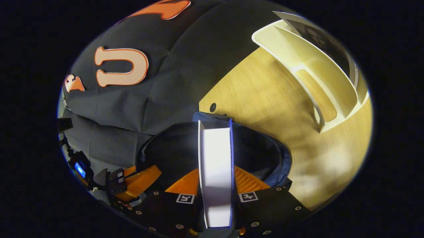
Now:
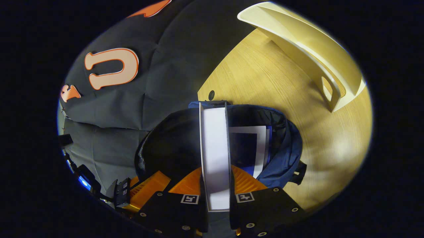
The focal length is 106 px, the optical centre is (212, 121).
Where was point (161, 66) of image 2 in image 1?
[169, 73]
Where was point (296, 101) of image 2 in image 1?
[289, 119]
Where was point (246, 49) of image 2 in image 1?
[251, 66]
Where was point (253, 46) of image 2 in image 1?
[258, 64]
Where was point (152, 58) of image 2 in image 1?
[162, 65]
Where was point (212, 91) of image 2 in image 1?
[214, 103]
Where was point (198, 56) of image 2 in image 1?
[205, 68]
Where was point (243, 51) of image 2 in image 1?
[248, 69]
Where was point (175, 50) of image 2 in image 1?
[185, 60]
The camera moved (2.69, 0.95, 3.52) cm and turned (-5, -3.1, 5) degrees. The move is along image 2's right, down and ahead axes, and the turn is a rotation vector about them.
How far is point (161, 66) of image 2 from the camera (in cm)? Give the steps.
In image 1: (169, 73)
Lens distortion: too large to triangulate
Depth by eye ~ 37.7 cm
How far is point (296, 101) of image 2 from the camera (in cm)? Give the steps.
In image 1: (289, 119)
Lens distortion: too large to triangulate
Depth by eye ~ 18.4 cm
